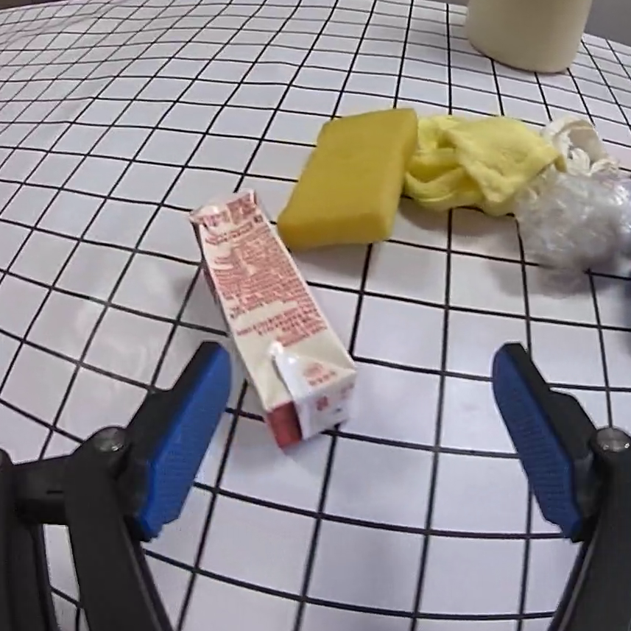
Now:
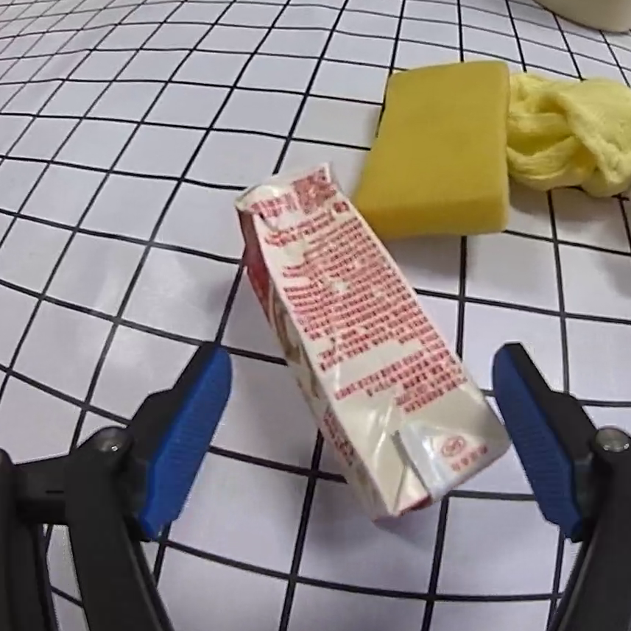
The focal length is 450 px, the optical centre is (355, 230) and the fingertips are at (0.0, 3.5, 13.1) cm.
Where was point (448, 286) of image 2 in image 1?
[351, 283]
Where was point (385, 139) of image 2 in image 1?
[308, 173]
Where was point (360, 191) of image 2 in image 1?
[285, 212]
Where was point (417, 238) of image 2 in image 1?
[329, 247]
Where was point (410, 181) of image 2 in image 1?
[320, 204]
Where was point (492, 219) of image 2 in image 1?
[377, 231]
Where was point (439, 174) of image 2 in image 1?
[340, 197]
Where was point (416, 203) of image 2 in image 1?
[321, 220]
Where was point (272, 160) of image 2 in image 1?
[230, 191]
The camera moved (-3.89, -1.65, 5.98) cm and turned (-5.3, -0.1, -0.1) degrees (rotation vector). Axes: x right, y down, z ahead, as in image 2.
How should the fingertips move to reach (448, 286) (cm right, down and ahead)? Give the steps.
Match in image 1: (351, 283)
Lens distortion: small
Corrected for the turn = (351, 283) rotated by (5.3, 0.1, 0.1) degrees = (352, 241)
Parallax in x = 352 − 448 = -96 px
Pixels from centre = 352 − 355 = -3 px
Depth = (focal length × move right − pixels from centre × move ahead) / parallax = (450 × (-3.89) − (-3) × 5.98) / (-96) = (-1750.5 − (-17.94)) / (-96) = -1732.56 / (-96) = 18.0 cm
Right of the camera = (x − centre x) × depth / focal length = (448 − 355) × 18.0 / 450 = 3.7 cm
Down from the camera = (y − centre y) × depth / focal length = (286 − 230) × 18.0 / 450 = 2.2 cm
Offset = (right, down, depth) − fingertips = (3.7, 2.2, 18.0) − (0.0, 3.5, 13.1) = (3.7, -1.3, 4.9) cm
If I closed now, would that point be between the fingertips? no
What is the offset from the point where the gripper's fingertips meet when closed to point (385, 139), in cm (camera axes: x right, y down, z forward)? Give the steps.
Match in image 1: (308, 173)
Lens distortion: small
Corrected for the turn = (308, 173) rotated by (5.3, 0.1, 0.1) degrees = (308, 130)
Parallax in x = 308 − 385 = -77 px
Pixels from centre = 308 − 355 = -47 px
Depth = (focal length × move right − pixels from centre × move ahead) / parallax = (450 × (-3.89) − (-47) × 5.98) / (-77) = (-1750.5 − (-281.06)) / (-77) = -1469.44 / (-77) = 19.1 cm
Right of the camera = (x − centre x) × depth / focal length = (385 − 355) × 19.1 / 450 = 1.3 cm
Down from the camera = (y − centre y) × depth / focal length = (139 − 230) × 19.1 / 450 = -3.9 cm
Offset = (right, down, depth) − fingertips = (1.3, -3.9, 19.1) − (0.0, 3.5, 13.1) = (1.3, -7.4, 6.0) cm
If I closed now, would that point be between the fingertips? no
